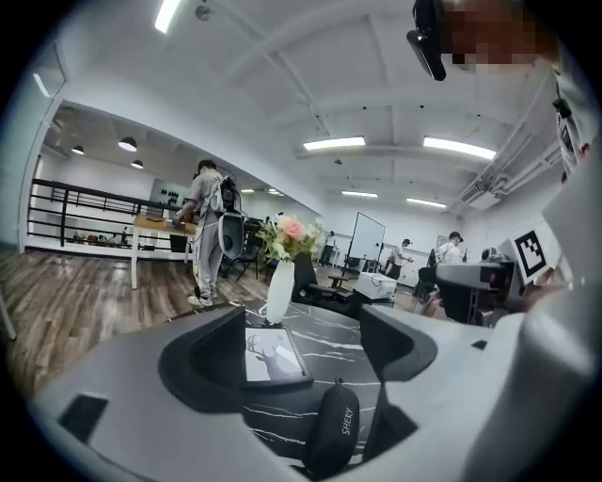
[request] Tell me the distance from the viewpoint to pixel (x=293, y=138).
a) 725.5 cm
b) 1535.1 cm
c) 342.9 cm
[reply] c) 342.9 cm
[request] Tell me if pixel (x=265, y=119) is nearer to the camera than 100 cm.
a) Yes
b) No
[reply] b) No
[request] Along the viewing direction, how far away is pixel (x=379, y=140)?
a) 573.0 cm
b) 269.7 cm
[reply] b) 269.7 cm
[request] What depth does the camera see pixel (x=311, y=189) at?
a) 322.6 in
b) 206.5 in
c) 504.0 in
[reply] b) 206.5 in
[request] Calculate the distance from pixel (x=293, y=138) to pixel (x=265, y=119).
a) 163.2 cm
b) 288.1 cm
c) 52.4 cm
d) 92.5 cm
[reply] d) 92.5 cm
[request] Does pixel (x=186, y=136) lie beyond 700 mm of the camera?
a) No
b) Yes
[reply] b) Yes
